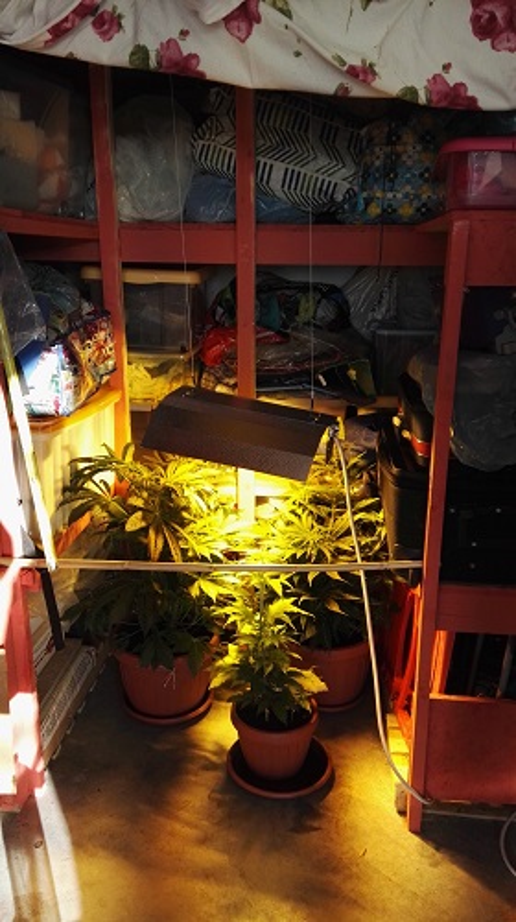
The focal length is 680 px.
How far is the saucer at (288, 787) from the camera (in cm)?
208.2
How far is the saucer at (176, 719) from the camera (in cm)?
241.0
